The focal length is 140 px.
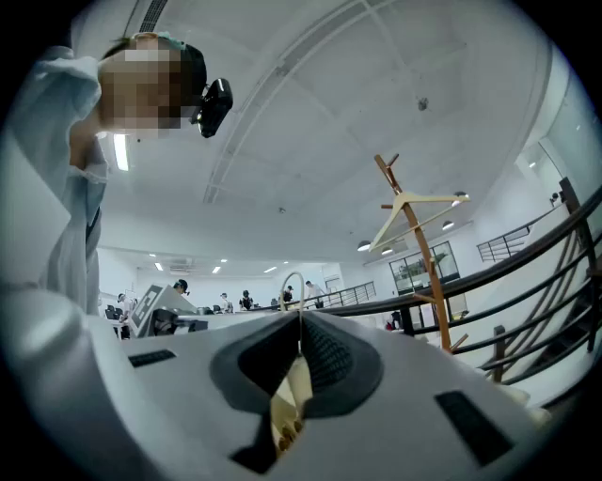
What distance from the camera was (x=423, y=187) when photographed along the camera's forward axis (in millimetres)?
3604

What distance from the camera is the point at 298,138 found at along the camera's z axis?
2.216 meters

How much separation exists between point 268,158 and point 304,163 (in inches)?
29.66

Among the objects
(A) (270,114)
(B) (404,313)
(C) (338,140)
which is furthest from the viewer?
(C) (338,140)

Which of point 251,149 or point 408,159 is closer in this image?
point 251,149

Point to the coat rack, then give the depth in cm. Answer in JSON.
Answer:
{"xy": [425, 252], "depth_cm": 42.6}

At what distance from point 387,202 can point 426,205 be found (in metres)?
1.468

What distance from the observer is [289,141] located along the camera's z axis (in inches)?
88.11

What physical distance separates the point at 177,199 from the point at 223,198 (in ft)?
3.509

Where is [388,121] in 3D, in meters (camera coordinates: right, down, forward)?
(1.640, -2.275, 1.974)

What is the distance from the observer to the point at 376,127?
2.103 metres

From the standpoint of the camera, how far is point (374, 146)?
8.263 feet

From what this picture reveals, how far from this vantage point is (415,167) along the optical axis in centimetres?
301.6

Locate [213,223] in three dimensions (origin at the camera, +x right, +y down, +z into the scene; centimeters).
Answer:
(-203.5, -40.0, 289.1)

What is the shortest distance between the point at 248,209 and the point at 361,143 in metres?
3.047

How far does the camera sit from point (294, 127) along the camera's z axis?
2.005 m

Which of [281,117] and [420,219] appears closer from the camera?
[281,117]

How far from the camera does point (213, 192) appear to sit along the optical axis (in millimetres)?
2626
